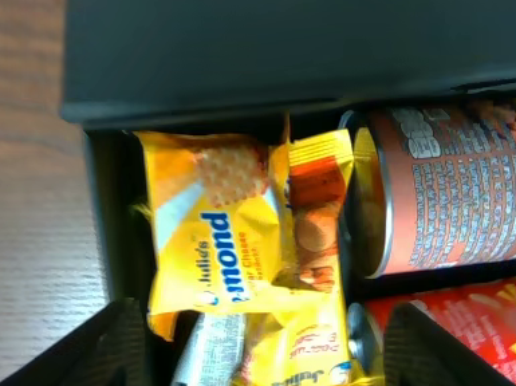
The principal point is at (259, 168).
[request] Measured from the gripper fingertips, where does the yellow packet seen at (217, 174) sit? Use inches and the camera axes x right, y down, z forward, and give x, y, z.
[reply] (-0.5, -1.2, 1.7)
